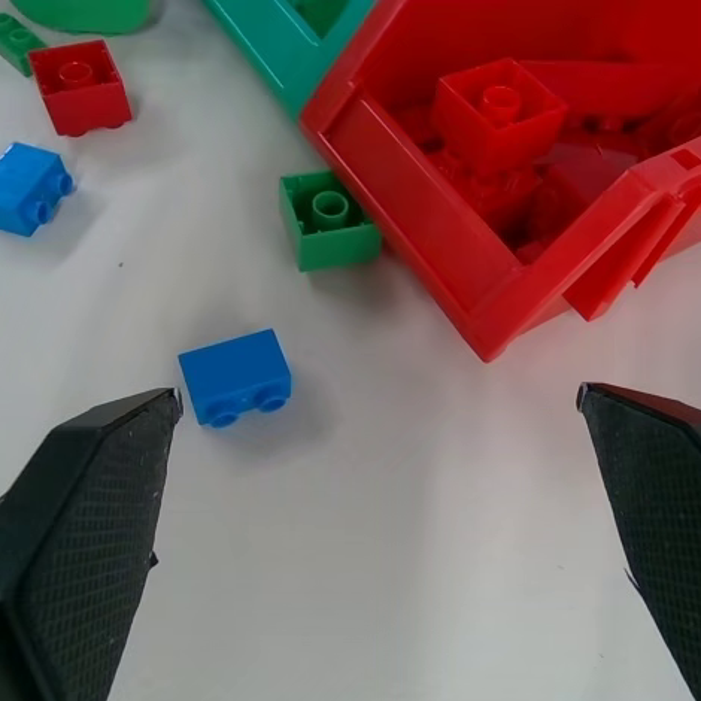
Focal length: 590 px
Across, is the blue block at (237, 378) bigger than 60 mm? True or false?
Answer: false
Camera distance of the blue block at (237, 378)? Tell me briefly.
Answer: The z-distance from the camera to the blue block at (237, 378) is 17.6 cm.
